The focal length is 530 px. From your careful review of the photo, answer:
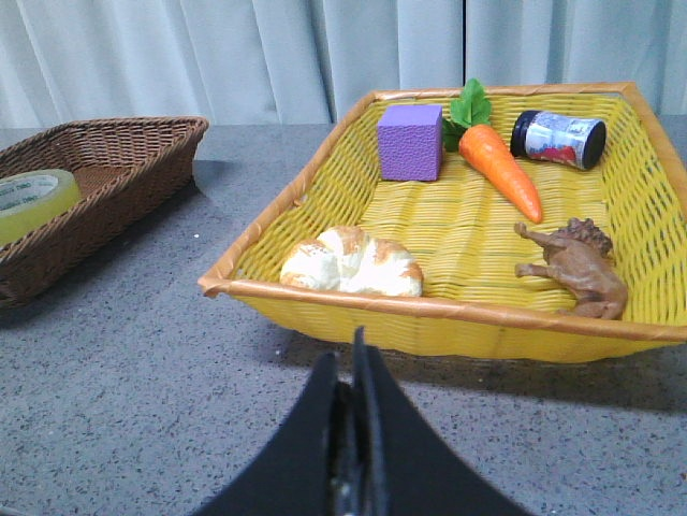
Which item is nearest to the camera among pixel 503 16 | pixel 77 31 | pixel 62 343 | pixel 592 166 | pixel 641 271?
pixel 641 271

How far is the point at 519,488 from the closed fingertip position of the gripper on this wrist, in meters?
0.191

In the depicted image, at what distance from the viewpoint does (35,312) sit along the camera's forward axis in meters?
0.449

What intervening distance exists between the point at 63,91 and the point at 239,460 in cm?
83.9

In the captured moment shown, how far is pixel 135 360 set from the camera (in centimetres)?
38.0

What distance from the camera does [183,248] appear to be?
0.515 m

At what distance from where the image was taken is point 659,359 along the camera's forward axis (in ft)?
1.064

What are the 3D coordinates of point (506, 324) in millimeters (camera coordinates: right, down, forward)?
(86, 41, 274)

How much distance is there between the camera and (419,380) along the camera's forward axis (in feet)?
1.089

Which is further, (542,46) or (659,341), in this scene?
(542,46)

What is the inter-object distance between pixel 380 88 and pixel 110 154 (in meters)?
0.378

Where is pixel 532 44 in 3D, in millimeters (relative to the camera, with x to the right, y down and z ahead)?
(243, -252, 670)

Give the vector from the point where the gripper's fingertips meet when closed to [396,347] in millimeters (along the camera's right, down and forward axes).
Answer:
(33, 33, 220)

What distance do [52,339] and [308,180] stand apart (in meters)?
0.243

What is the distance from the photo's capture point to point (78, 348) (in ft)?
1.310

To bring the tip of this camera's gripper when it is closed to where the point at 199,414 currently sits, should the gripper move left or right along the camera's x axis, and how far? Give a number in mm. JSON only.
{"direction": "left", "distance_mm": 90}

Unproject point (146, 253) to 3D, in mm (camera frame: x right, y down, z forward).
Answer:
(-187, 7, 514)

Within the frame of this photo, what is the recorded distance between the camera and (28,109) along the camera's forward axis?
96.0 cm

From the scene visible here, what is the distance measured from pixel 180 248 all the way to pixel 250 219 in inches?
3.04

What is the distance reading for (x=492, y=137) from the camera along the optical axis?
0.529 m

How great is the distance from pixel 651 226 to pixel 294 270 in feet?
0.819

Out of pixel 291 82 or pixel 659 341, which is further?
pixel 291 82

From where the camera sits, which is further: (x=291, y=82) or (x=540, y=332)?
(x=291, y=82)

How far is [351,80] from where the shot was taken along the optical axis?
2.468 feet

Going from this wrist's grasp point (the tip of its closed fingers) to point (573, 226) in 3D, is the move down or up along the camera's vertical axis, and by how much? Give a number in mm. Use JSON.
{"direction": "up", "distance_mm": 46}

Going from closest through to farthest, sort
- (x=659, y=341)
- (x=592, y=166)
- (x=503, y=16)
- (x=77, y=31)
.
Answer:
(x=659, y=341), (x=592, y=166), (x=503, y=16), (x=77, y=31)

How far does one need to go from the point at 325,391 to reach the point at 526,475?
22.1 cm
